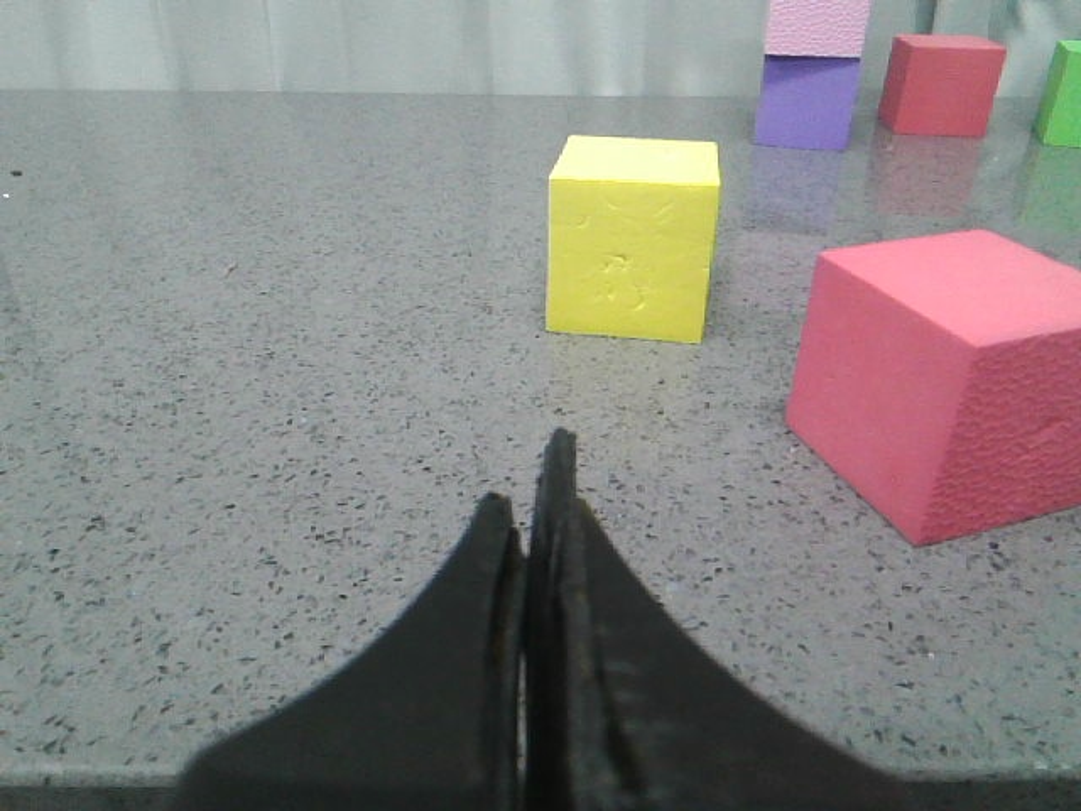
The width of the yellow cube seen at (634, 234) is 2.4 inches.
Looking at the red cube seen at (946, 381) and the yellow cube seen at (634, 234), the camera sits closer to the red cube.
